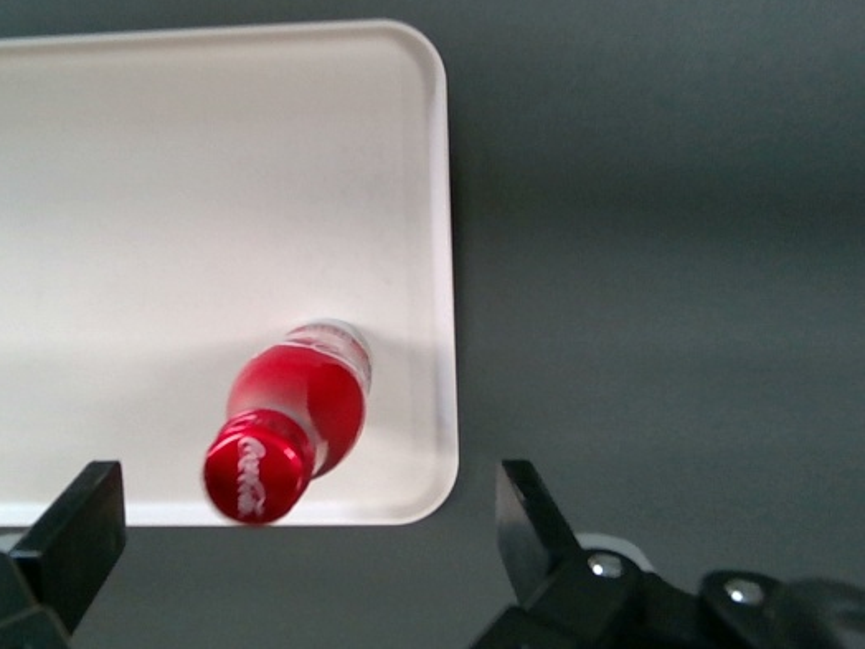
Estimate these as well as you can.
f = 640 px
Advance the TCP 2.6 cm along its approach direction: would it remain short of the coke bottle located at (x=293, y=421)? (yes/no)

Yes.

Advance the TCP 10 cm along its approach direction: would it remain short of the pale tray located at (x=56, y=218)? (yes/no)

Yes.

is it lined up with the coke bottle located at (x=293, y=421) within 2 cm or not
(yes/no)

Yes.

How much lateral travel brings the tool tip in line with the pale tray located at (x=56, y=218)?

It's 15.3 cm to the left.

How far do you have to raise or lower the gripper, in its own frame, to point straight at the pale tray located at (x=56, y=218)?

Move the gripper 4.6 cm up.

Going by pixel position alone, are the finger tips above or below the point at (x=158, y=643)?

In the picture, the finger tips are above the point at (x=158, y=643).

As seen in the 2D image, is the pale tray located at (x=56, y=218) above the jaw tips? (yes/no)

Yes.

